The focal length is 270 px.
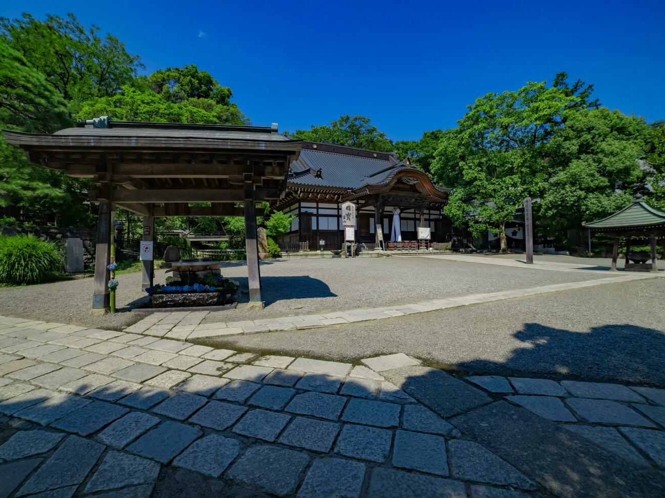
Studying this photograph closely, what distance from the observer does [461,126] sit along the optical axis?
20616 mm

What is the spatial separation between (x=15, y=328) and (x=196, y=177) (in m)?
3.70

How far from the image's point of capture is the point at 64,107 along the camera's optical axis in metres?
11.8

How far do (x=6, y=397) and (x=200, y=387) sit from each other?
5.23 ft

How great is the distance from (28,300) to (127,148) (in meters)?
4.94

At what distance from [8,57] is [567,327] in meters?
20.0

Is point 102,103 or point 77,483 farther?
point 102,103

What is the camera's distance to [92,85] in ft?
54.8

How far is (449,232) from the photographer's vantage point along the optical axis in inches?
941

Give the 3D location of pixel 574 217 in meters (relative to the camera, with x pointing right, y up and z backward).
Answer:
(15.38, 2.00, -17.80)

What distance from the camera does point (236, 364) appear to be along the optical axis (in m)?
2.99

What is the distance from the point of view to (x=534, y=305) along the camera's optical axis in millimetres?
5513

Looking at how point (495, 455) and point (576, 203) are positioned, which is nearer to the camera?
point (495, 455)

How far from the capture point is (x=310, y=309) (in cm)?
541

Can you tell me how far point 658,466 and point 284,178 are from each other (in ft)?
19.6

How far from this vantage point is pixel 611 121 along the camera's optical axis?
18.1 metres

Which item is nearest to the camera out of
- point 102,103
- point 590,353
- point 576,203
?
point 590,353

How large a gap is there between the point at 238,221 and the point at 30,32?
15807 millimetres

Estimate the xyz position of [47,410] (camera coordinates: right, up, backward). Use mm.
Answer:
(-2239, -1265, -2097)

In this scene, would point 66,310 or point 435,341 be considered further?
point 66,310

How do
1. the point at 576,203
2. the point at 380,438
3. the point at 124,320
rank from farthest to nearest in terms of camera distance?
the point at 576,203 → the point at 124,320 → the point at 380,438

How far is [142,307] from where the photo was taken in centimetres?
529

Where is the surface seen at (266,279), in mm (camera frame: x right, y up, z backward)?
(-2200, -1013, -8986)
